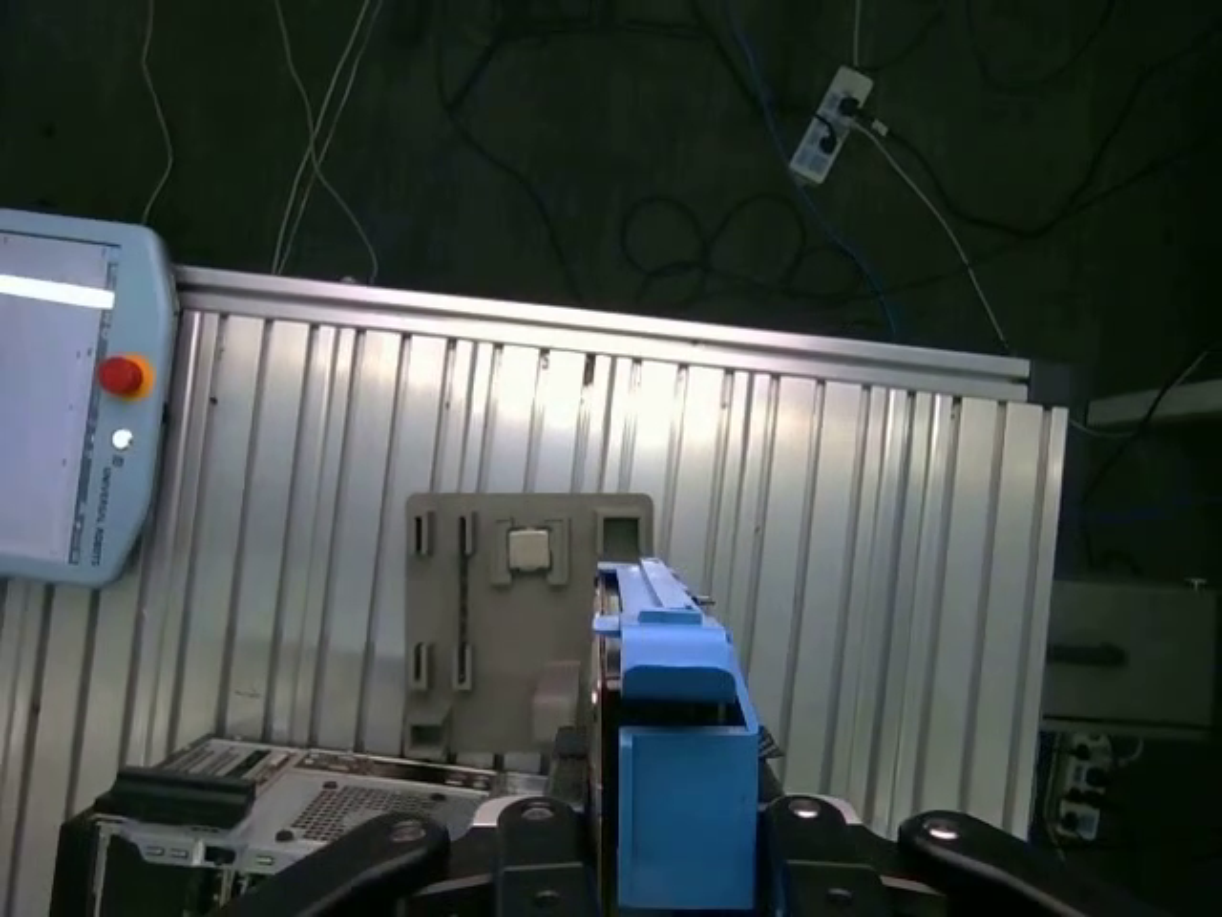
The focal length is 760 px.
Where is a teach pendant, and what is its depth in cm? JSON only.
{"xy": [77, 423], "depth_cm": 60.6}
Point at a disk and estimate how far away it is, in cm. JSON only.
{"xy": [676, 765], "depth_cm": 11.3}
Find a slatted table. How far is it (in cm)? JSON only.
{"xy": [898, 572], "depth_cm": 64.8}
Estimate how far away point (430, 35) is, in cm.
151.1
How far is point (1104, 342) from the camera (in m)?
1.485
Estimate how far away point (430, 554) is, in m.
0.637
